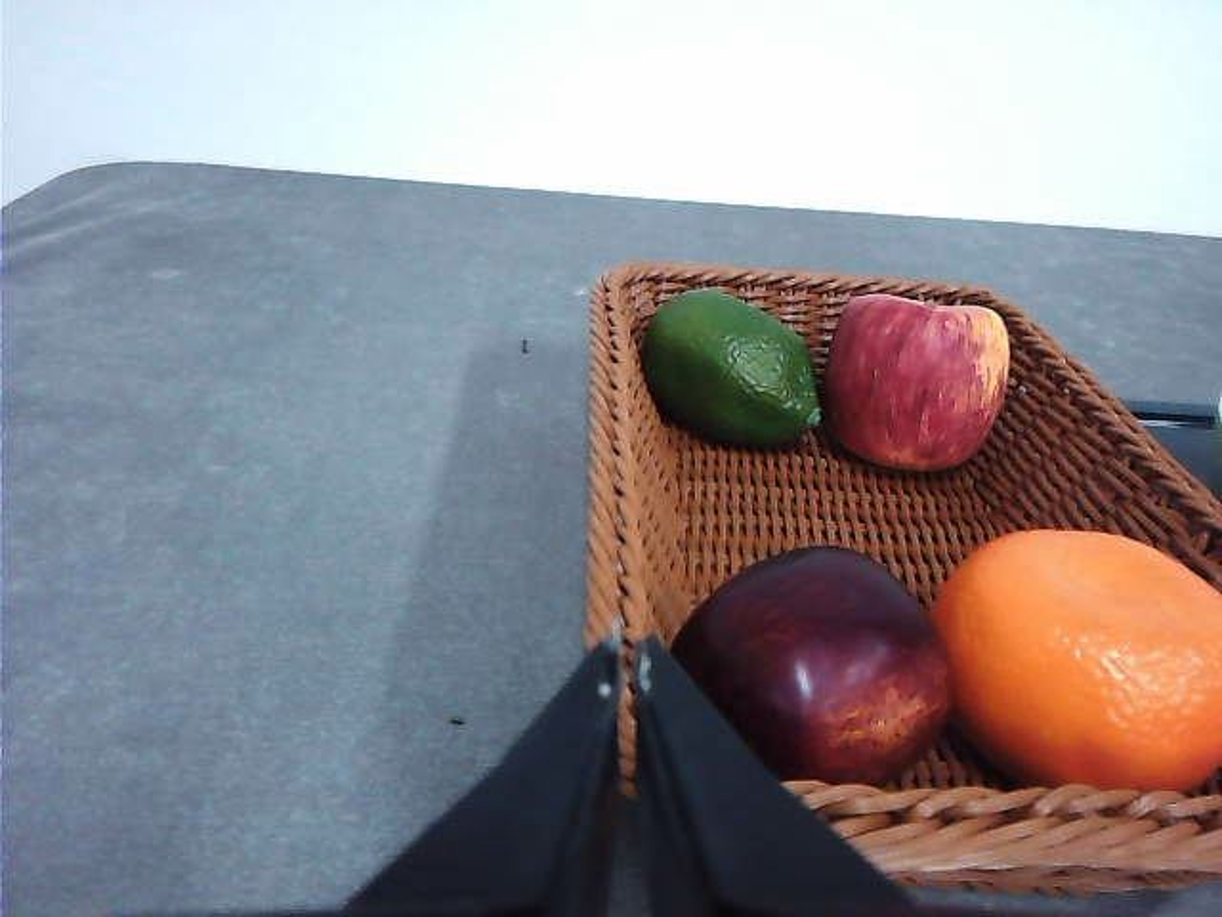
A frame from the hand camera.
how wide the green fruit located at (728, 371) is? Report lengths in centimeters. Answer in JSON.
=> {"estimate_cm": 8.0}
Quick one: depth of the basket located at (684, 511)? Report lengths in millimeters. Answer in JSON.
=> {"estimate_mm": 334}
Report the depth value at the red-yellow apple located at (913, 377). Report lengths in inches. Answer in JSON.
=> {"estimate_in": 13.0}
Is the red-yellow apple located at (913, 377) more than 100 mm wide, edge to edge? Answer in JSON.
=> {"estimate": false}
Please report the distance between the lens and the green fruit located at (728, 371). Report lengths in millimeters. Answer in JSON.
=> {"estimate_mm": 346}
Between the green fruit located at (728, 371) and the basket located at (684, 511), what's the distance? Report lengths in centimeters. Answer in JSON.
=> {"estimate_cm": 5.9}
